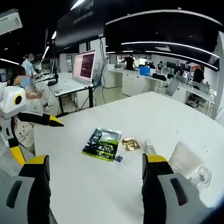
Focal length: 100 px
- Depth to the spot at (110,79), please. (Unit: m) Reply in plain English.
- From the viewpoint of this photo, the spot at (110,79) is 3.620 meters away.
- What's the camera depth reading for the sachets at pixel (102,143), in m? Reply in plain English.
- The sachets at pixel (102,143) appears at a camera distance of 0.358 meters.
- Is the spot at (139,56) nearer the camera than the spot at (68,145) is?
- nope
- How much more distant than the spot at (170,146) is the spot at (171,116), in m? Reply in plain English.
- From the camera, the spot at (171,116) is more distant than the spot at (170,146) by 0.231 meters.
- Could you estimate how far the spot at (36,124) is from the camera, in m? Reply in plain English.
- The range from the camera to the spot at (36,124) is 0.423 meters.
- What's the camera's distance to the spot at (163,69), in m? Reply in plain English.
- The camera is separated from the spot at (163,69) by 4.637 meters.
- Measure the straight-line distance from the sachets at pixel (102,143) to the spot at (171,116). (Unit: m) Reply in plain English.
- In the real scene, the sachets at pixel (102,143) and the spot at (171,116) are separated by 0.500 meters, point to point.
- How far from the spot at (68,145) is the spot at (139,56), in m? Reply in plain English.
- From the spot at (139,56) to the spot at (68,145) it is 5.861 meters.
